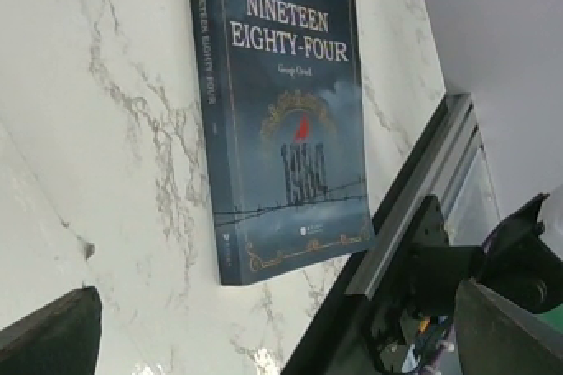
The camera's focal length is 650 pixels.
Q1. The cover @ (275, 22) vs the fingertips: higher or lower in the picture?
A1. Higher.

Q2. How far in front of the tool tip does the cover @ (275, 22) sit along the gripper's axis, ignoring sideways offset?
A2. 262 millimeters.

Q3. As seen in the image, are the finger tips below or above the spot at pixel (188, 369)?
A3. Above.

